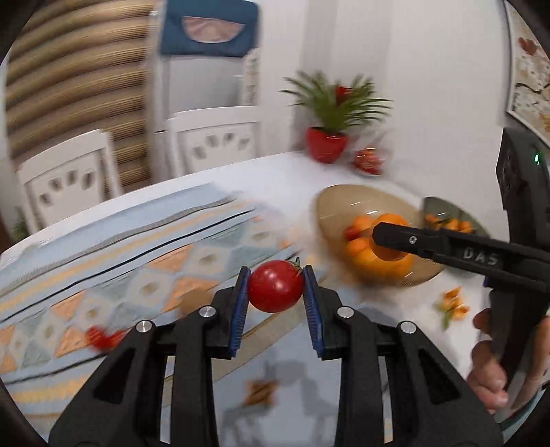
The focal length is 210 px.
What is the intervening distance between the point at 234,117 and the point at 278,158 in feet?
0.716

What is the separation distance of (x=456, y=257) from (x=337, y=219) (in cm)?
33.4

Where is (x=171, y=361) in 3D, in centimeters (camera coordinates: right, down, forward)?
(-9.2, 12.5, 14.1)

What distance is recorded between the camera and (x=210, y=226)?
360 millimetres

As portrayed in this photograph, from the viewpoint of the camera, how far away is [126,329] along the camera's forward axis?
0.190 metres

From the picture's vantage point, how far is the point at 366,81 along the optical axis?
0.611m

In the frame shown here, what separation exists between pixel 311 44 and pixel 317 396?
3.040ft

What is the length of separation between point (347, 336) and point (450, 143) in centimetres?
74.6

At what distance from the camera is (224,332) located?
0.070m

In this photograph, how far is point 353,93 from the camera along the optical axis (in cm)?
59.8

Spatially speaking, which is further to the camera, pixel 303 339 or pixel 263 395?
pixel 303 339

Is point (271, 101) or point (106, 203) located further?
point (271, 101)

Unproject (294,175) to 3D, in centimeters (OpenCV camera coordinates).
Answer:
(5.6, -13.1, 61.5)

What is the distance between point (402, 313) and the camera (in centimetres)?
25.1

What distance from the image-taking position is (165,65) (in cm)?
71.1

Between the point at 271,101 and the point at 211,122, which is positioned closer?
the point at 211,122

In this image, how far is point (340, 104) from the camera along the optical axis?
2.026ft

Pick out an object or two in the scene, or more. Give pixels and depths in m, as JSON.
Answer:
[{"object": "patterned woven runner", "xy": [113, 261], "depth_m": 0.262}, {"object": "red pot", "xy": [327, 146], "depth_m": 0.679}, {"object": "table", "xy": [213, 179], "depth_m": 0.542}]
